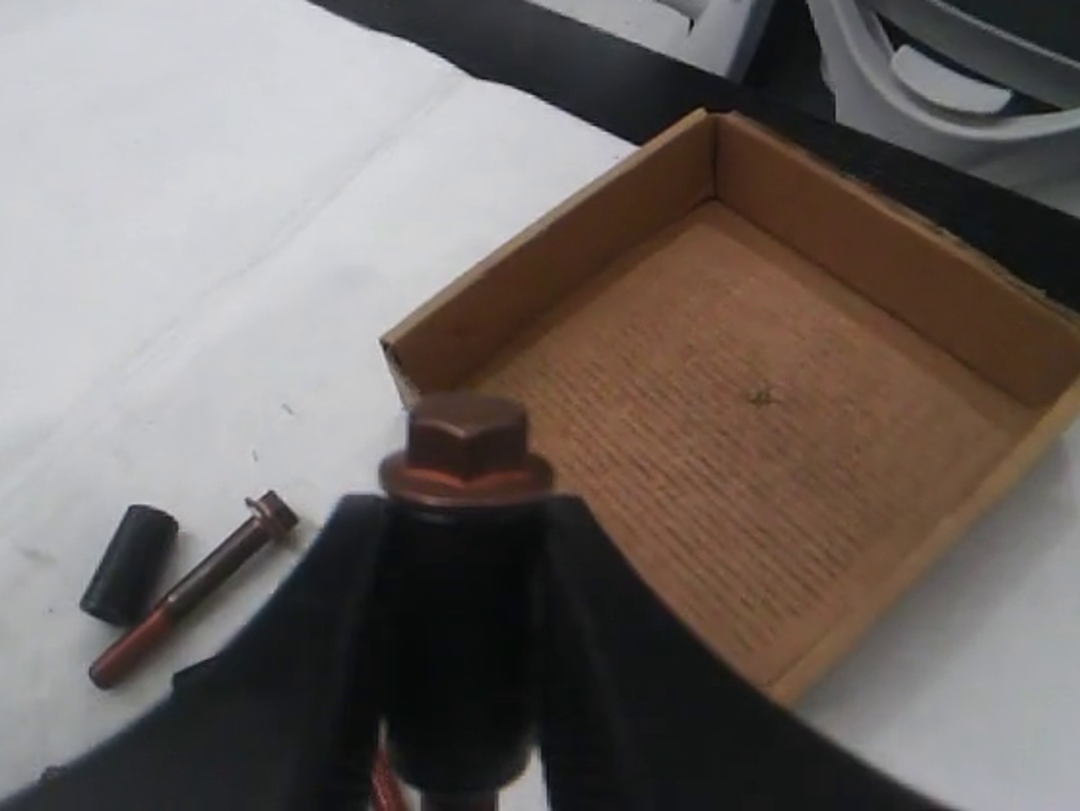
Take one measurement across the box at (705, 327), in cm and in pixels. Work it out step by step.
Physical span: about 16.0 cm
Edges: (559, 208), (959, 536)
Span in pixels = sqrt((959 - 559)^2 + (536 - 208)^2) = 517 px
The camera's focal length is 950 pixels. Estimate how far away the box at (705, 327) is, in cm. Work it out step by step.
Distance from the camera = focal length * physical span / span in pixels = 950 * 16.0 / 517 = 29.4 cm
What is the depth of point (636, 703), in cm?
7.4
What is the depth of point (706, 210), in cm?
37.4
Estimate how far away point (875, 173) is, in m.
0.379
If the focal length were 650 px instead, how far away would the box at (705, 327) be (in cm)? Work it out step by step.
Distance from the camera = focal length * physical span / span in pixels = 650 * 16.0 / 517 = 20.1 cm
